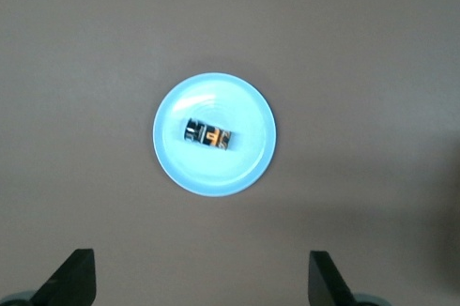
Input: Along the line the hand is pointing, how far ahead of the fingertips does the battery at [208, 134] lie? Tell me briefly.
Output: 37.8 cm ahead.
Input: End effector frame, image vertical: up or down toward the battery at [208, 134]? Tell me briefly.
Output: Up, toward the battery at [208, 134].
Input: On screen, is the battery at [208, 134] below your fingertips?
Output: No.
